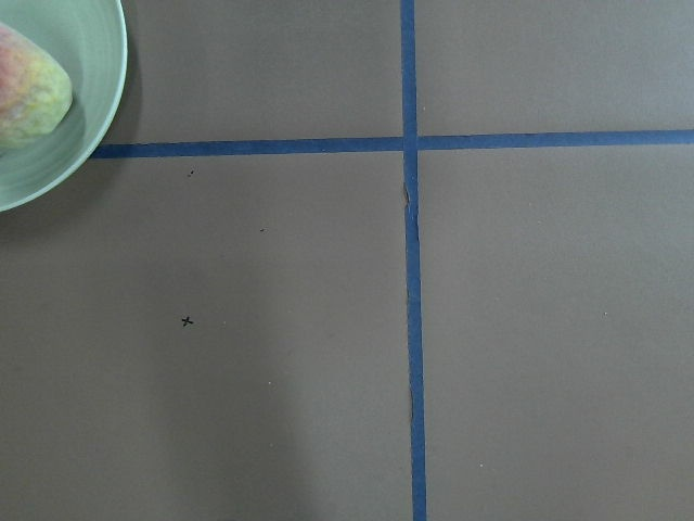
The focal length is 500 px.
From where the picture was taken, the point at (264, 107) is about 36 cm away.
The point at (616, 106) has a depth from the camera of 37 cm.
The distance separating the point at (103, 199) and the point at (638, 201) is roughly 39 cm.
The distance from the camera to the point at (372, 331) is 37 cm.
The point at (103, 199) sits 36 cm from the camera.
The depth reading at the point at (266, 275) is 37 cm.
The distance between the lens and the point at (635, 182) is 37 cm.
